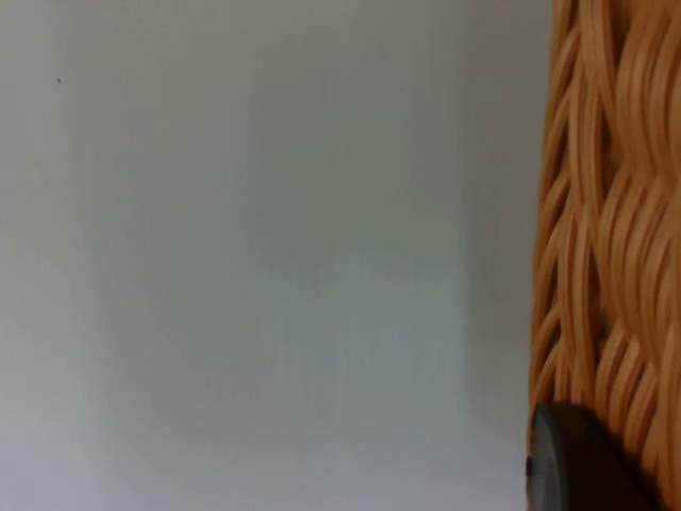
Taking depth into account, point (322, 475) and point (103, 202) are 0.134 m apart.
From the viewpoint of this photo, point (284, 238) is 0.242 m away.
Measured from the camera, point (250, 421) is 0.247 m away.
From the camera, point (364, 226) is more distant than point (67, 118) by 0.042 m.
The distance from the camera to point (103, 202) is 0.218 m.
Point (306, 116) has a depth from the camera of 0.239 m.
A straight line from point (67, 118) to point (306, 116) would be 0.080 m long.
In camera coordinates, point (322, 475) has a depth of 0.261 m.
